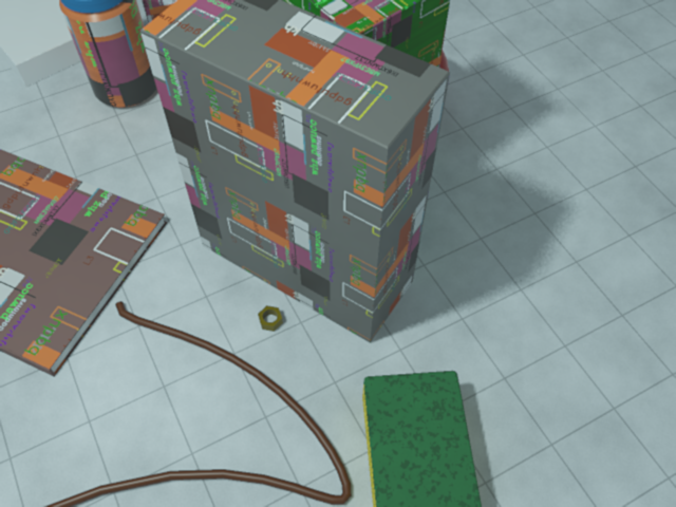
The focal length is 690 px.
d(the spot at pixel x=329, y=260, the spot at pixel x=39, y=233) (inches):
10
front-most of the box near x=301, y=149, the nut near x=269, y=312:
box
distance camera to the spot at pixel x=329, y=260 (inches):
17
the box near x=301, y=149 ↔ the nut near x=269, y=312 distance (inches):
7
lens-to-spot at pixel x=432, y=157 distance (inches):
16
